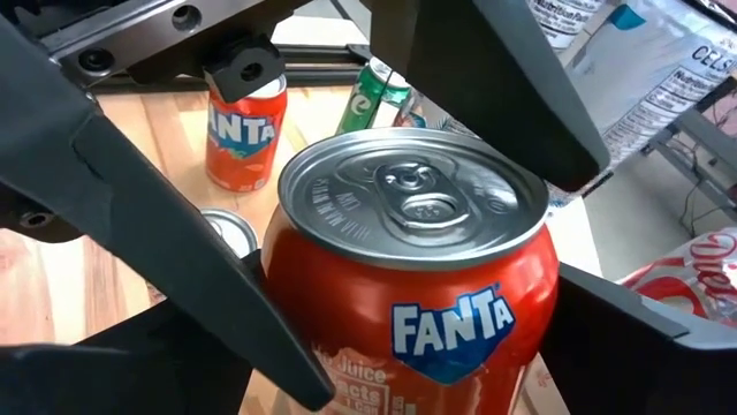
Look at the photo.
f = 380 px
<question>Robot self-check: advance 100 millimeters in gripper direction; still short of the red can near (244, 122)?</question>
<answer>Yep</answer>
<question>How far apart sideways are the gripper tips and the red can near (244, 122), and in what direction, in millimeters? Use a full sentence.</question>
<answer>The horizontal offset in the image from the tool tip to the red can near (244, 122) is 112 millimeters to the left.</answer>
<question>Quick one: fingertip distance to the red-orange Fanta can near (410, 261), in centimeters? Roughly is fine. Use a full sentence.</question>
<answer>The straight-line distance between the gripper tips and the red-orange Fanta can near (410, 261) is 5 centimeters.</answer>
